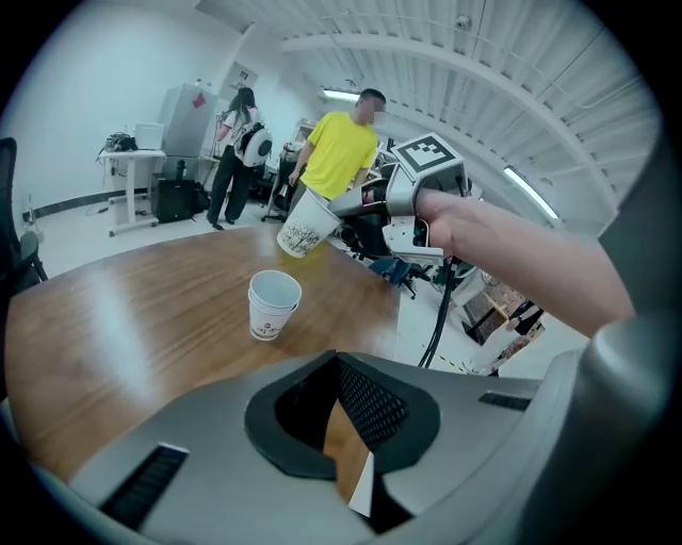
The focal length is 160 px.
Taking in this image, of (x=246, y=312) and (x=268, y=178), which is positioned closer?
(x=246, y=312)

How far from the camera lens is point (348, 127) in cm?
100.7

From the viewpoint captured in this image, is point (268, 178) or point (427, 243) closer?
point (427, 243)

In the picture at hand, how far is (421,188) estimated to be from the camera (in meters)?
0.16

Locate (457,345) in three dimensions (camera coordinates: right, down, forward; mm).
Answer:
(1771, 1131, 1904)

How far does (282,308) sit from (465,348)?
9.498 ft

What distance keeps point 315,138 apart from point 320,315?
1.39 metres

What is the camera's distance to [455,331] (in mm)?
2212

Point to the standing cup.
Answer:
(274,304)

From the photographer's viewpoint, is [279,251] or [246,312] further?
[279,251]

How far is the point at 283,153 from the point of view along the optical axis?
1.68 metres

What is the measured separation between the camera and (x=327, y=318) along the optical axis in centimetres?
35.4

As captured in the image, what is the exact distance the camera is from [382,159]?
2.77 meters

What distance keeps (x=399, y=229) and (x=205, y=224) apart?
222.9 cm

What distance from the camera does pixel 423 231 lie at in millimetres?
171

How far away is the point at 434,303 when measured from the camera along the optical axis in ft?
8.88

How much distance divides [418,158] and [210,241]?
49.8 cm

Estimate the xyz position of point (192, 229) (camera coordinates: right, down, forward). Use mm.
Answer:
(-1602, -437, 1395)
